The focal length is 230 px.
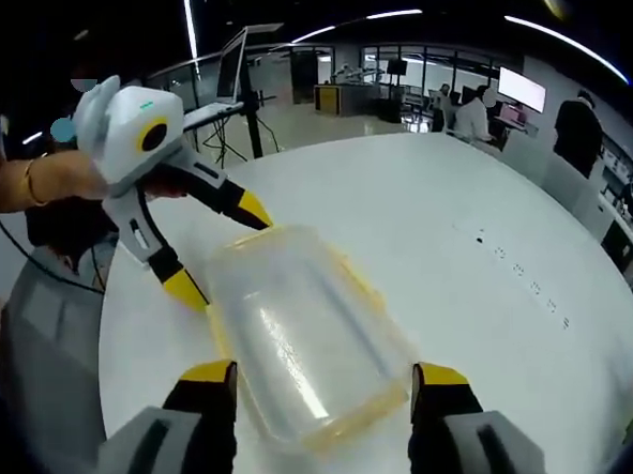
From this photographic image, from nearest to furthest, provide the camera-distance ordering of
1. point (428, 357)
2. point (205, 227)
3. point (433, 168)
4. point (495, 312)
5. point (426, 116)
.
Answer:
point (428, 357)
point (495, 312)
point (205, 227)
point (433, 168)
point (426, 116)

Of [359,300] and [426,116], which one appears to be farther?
[426,116]

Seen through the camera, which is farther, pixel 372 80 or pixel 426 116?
pixel 372 80

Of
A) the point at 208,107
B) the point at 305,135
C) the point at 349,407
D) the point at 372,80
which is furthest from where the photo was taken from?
the point at 372,80

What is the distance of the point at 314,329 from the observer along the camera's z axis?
0.201 metres

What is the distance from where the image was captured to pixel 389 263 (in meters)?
0.263

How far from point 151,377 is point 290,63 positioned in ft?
19.470

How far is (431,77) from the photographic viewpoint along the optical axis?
336.5 cm

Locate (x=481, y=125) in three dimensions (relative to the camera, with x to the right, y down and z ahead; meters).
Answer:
(1.299, -0.932, 1.279)

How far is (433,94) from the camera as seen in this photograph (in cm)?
283.8

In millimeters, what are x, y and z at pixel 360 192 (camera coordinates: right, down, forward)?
(78, -82, 395)

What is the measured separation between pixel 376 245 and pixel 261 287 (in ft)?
0.507

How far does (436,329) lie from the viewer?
0.193 metres

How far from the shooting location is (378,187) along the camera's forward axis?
1.337ft

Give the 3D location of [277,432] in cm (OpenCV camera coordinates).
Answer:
(-3.1, 14.6, 11.9)

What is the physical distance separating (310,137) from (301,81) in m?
3.087

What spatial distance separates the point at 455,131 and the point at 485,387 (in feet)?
6.570

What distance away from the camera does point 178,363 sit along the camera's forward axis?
0.562 ft

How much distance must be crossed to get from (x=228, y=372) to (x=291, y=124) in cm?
388.0

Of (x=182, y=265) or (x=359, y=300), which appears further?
(x=359, y=300)

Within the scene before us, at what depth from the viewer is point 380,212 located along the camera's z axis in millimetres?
346

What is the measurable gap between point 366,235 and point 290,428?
9.79 inches

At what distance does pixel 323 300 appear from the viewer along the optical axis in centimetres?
22.2
